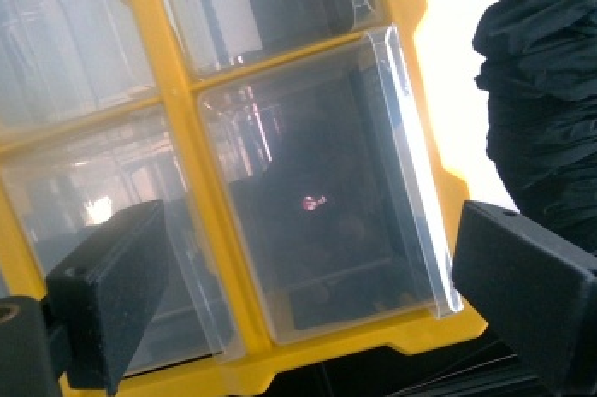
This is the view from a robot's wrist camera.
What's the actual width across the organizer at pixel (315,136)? Approx. 3.2 in
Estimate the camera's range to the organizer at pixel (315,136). Approx. 6.1 in
